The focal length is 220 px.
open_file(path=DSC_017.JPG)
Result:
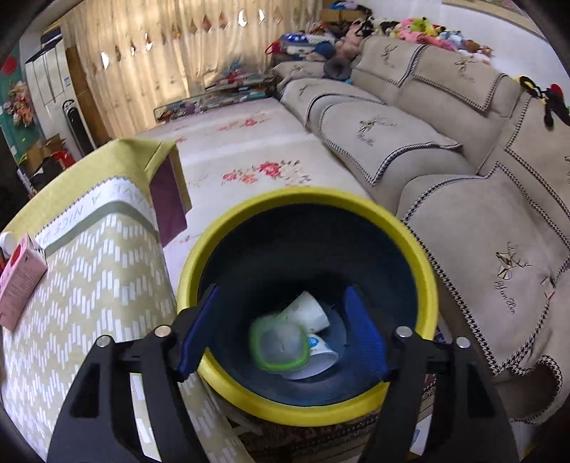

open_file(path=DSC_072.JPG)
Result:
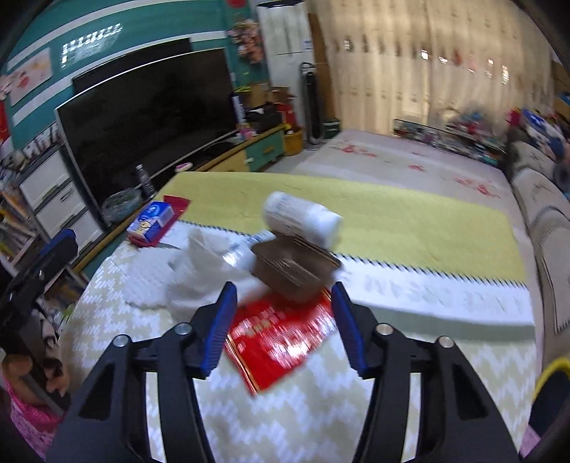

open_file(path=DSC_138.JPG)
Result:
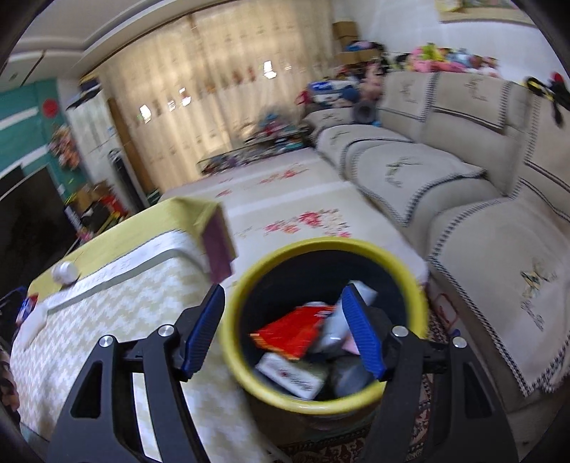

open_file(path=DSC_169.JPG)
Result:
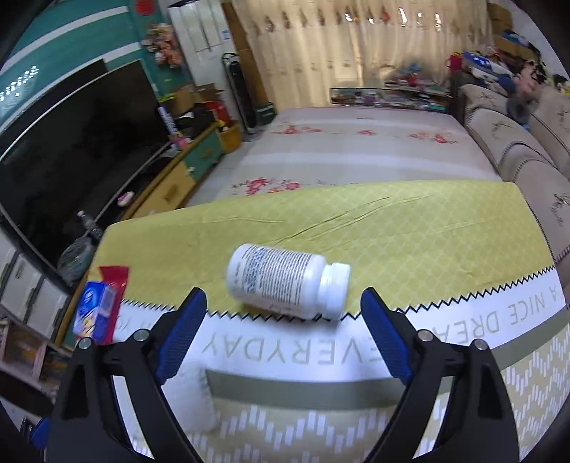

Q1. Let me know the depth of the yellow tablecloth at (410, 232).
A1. It's about 17.4 centimetres away.

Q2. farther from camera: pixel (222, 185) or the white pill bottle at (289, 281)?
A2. Pixel (222, 185) sits farther back.

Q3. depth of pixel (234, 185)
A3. Depth: 128.8 centimetres.

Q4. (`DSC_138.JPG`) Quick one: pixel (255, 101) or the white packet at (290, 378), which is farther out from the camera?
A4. The more distant is pixel (255, 101).

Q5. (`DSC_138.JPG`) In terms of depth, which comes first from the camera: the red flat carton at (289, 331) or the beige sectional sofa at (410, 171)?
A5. I'd say the red flat carton.

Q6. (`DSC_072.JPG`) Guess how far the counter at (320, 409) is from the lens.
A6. Looks like 12.8 centimetres.

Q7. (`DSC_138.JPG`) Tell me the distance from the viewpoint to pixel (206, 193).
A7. Somewhere near 192.1 centimetres.

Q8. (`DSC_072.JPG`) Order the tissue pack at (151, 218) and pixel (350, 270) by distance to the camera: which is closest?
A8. Pixel (350, 270) is in front.

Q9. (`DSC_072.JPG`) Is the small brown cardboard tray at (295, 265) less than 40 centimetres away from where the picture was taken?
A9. Yes

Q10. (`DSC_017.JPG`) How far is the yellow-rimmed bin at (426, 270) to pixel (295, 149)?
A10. Straight line: 118.2 centimetres.

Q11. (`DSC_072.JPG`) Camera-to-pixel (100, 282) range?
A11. It's about 25.3 centimetres away.

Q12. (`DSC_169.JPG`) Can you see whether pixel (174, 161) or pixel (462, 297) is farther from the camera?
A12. Pixel (174, 161) is further.

